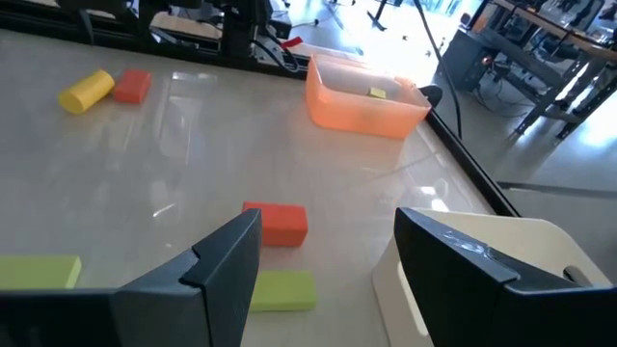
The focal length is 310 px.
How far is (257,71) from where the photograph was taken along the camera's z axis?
0.551 metres

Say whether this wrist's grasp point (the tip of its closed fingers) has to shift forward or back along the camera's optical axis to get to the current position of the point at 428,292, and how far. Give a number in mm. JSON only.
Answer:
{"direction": "back", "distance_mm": 22}

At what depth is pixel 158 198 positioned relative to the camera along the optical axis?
307mm

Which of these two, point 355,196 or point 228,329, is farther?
point 355,196

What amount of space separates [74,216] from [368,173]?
12.99 inches

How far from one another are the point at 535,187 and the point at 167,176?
2.498m

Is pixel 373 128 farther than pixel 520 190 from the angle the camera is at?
No

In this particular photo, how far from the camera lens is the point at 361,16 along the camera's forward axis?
156.85 inches

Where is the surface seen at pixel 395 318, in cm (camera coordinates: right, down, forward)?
(7.3, 12.0, 25.4)

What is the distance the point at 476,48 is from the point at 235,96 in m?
3.138

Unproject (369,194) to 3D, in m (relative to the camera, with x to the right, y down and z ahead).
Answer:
(0.080, 0.029, 0.399)

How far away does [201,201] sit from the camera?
1.043 feet

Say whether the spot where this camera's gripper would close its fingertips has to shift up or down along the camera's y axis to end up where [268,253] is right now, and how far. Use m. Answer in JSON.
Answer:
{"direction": "down", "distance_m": 0.059}

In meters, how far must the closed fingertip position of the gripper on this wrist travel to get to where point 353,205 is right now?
0.271

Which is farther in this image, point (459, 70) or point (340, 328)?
point (459, 70)

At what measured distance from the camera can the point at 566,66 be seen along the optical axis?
8.972ft

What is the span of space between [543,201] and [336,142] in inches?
85.96

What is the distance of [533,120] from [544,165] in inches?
20.56

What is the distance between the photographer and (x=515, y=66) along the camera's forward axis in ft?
10.377

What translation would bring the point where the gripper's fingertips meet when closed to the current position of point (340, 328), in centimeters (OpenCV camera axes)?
(1.8, 11.3, 15.2)

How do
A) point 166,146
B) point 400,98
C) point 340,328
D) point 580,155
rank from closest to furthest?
point 340,328 < point 166,146 < point 400,98 < point 580,155

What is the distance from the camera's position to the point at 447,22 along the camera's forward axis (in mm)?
4006

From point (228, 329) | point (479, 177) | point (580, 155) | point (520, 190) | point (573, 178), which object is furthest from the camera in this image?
point (580, 155)

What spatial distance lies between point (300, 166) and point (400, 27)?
4094mm

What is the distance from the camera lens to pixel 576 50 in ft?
8.639

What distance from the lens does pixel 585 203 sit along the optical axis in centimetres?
215.5

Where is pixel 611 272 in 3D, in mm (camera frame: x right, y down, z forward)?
(1643, 546, 1678)
